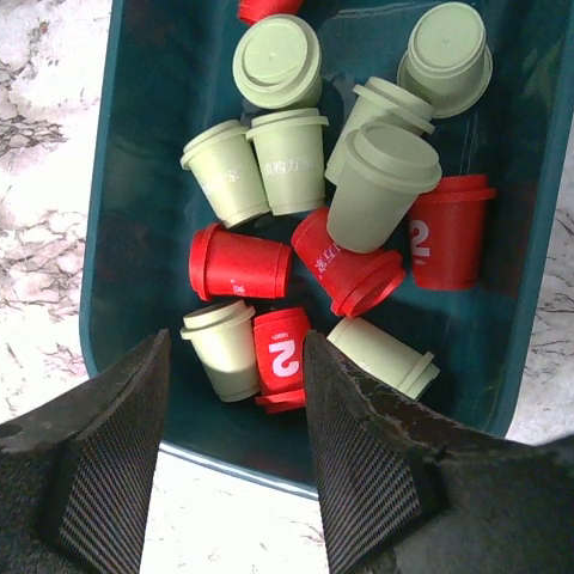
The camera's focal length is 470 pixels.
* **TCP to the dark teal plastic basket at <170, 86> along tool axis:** 13.1 cm
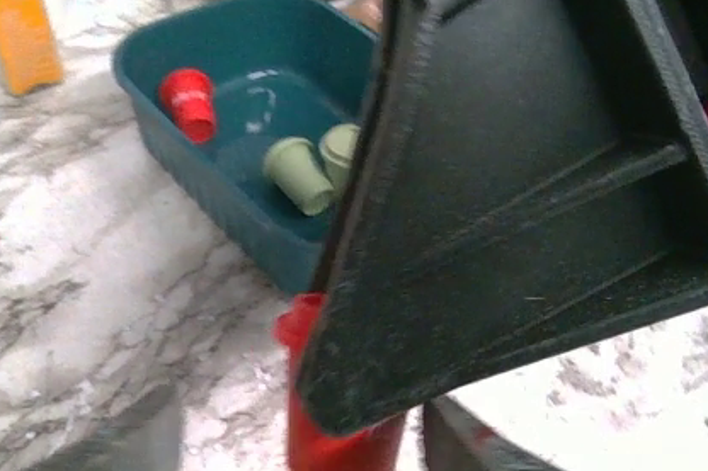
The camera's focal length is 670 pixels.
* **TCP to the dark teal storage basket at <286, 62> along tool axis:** 39.0 cm
